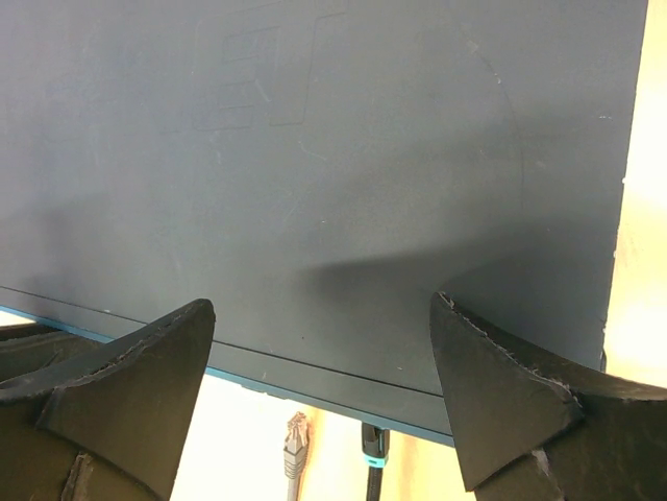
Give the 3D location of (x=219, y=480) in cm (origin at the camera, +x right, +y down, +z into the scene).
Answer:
(-8.2, 16.1, 28.9)

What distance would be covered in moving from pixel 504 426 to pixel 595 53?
0.344 ft

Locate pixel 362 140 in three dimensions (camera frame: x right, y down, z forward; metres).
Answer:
(0.010, -0.042, 0.154)

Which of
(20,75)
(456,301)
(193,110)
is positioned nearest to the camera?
(456,301)

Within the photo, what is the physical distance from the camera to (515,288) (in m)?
0.136

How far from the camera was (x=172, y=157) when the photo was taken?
7.97 inches

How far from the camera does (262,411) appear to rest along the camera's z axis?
0.259 meters

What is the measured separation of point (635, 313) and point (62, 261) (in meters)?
0.313

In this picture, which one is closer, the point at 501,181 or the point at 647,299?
the point at 501,181

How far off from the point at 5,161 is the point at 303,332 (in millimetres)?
253

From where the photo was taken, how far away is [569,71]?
119 mm

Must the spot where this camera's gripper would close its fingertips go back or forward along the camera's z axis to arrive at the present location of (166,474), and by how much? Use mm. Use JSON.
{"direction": "back", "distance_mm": 42}

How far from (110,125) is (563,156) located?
217 mm

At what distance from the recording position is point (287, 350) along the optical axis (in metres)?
0.188

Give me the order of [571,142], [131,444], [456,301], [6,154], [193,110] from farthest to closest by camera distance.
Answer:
[6,154]
[193,110]
[456,301]
[571,142]
[131,444]

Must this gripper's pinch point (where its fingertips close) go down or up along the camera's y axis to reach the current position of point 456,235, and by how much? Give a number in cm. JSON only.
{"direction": "up", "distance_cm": 2.6}

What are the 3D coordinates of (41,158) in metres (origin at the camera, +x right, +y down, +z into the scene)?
(-0.187, -0.060, 0.258)

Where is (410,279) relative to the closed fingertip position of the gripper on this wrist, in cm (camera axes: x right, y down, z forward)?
(3.3, -1.0, 0.5)

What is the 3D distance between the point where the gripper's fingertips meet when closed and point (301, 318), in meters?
0.034

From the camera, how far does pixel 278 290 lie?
18.4 cm

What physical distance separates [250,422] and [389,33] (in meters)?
0.234

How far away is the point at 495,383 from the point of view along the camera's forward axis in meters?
0.090

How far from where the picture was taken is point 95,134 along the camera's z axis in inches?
8.98

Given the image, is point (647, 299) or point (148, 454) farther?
point (647, 299)

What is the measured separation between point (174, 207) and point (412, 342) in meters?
0.134

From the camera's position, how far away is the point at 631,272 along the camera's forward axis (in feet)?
0.511

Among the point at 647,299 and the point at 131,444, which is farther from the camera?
the point at 647,299
